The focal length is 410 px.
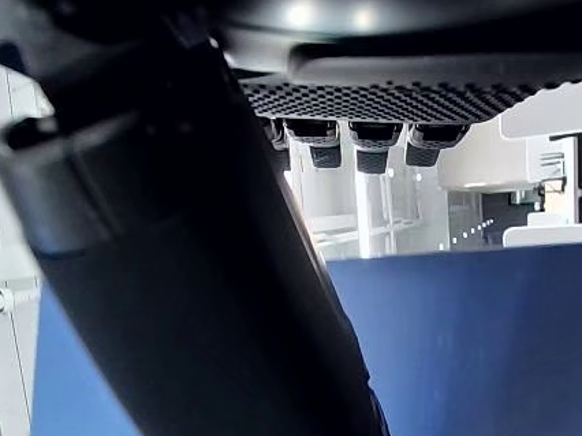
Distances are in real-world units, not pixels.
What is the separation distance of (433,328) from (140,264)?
13.2 centimetres

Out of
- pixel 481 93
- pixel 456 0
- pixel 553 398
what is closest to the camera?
pixel 456 0

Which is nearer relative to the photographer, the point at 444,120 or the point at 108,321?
the point at 108,321

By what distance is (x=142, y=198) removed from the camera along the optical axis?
0.184 feet

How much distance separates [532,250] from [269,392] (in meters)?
0.124

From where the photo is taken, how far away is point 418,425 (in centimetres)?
15.6

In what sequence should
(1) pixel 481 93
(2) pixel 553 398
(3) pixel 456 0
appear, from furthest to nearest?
(2) pixel 553 398, (1) pixel 481 93, (3) pixel 456 0

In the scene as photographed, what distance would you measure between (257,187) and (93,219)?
2.2cm

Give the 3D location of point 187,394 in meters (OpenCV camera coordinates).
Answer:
(-0.016, 0.028, 0.067)

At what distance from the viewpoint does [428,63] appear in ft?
0.207

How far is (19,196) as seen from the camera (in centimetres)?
5.8

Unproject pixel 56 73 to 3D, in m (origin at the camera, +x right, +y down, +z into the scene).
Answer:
(-0.028, -0.018, 0.056)

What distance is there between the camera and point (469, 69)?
0.063m

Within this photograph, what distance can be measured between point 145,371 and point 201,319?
1.3 cm

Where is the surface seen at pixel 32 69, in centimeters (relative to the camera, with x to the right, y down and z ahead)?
(-3.1, -1.8, 5.7)

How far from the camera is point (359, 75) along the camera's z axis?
6.9 cm

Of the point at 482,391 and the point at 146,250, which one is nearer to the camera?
the point at 146,250

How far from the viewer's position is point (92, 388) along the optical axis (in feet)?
0.768

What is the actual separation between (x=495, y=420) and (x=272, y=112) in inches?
5.33

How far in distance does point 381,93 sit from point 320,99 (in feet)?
0.039

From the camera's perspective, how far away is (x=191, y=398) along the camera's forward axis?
6.7 centimetres

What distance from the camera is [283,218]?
0.068 metres
